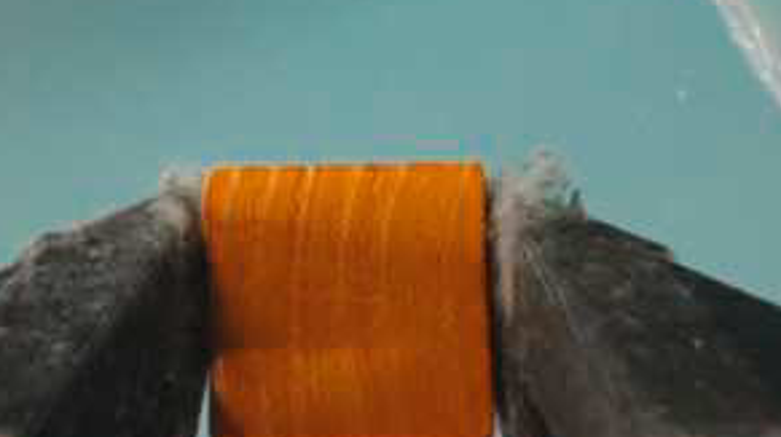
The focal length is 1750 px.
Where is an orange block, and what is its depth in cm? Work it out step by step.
Position in the image: (352, 336)
Opposite edges: (213, 308), (486, 300)
Size in the image = √((486 - 213)² + (308 - 300)²) = 273 px
Real size ≈ 2.2 cm
Distance = focal length · real size / size in the image = 1750 · 2.2 / 273 = 14.1 cm
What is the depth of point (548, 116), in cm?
29.7
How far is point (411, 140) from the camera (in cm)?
29.6
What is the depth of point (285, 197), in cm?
13.9
